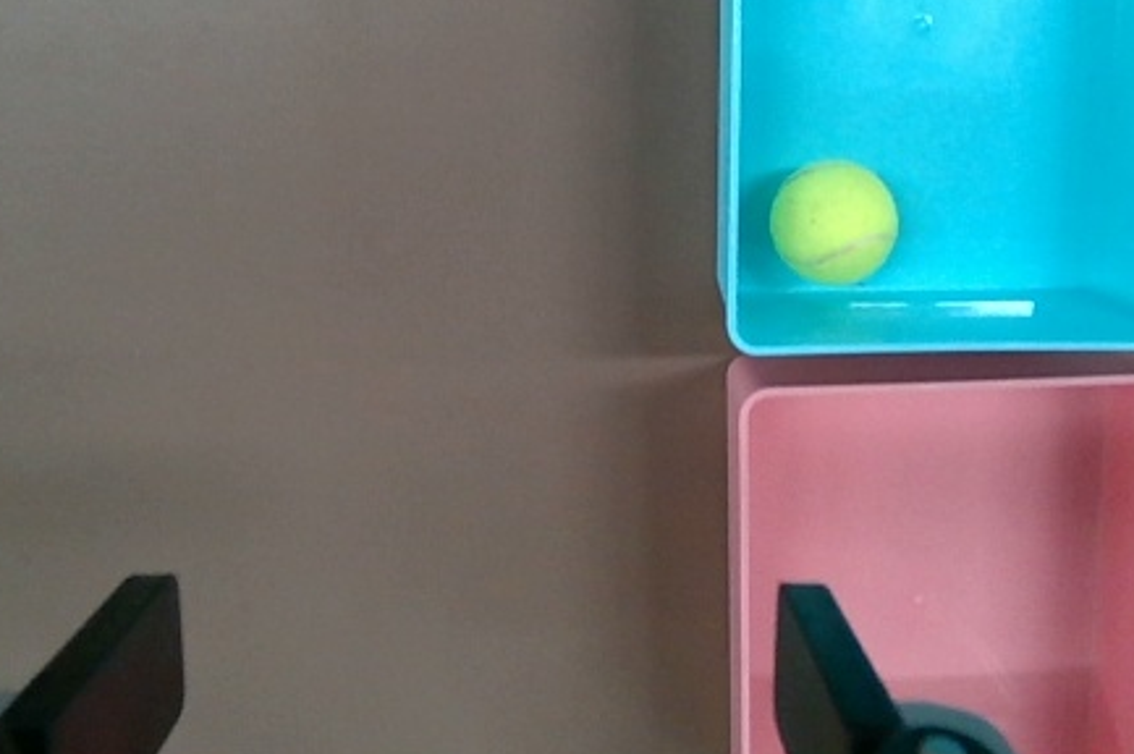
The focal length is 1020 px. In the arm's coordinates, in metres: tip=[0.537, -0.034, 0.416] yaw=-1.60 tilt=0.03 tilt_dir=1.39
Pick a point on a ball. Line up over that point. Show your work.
Ball: at (836, 208)
Spot straight below the gripper: (548, 259)
Gap right in the picture ~ 0.149 m
Gap up in the picture ~ 0.033 m
Picture right, in the arm's axes = (cos(yaw), sin(yaw)) = (cos(-1.60), sin(-1.60)) = (-0.029, -1.000)
Picture up, in the arm's axes = (-sin(yaw), cos(yaw)) = (1.000, -0.029)
Move = gap right * picture right + gap up * picture up = 0.149 * (-0.029, -1.000) + 0.033 * (1.000, -0.029) = (0.029, -0.150) m
Goal = tip + move = (0.537, -0.034) + (0.029, -0.150) = (0.566, -0.184) m
Distance to move = sqrt(0.029**2 + (-0.150)**2) = 0.153 m
Lined up before the move (within 0.02 m)? 0.153 >= 0.02, so no
